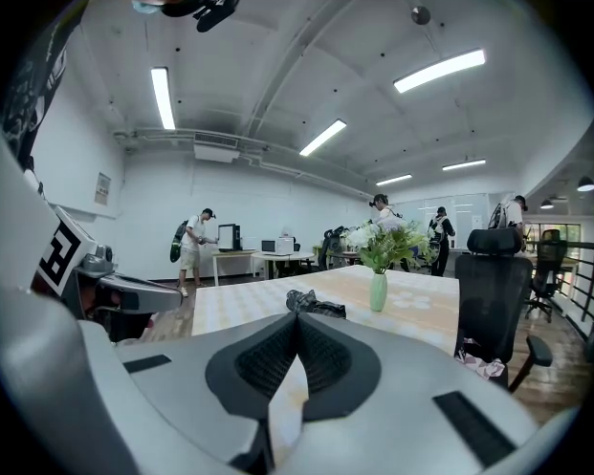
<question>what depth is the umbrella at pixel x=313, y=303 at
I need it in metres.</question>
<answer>0.391 metres.</answer>
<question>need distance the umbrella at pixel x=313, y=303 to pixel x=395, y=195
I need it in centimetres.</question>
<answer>695.5 centimetres.</answer>
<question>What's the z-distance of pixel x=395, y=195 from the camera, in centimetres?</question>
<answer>551.2 centimetres.</answer>
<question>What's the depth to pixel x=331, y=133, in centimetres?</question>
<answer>232.8 centimetres.</answer>
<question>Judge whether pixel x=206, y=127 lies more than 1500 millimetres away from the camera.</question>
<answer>Yep.</answer>
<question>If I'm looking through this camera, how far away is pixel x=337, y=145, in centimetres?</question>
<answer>401.5 centimetres.</answer>
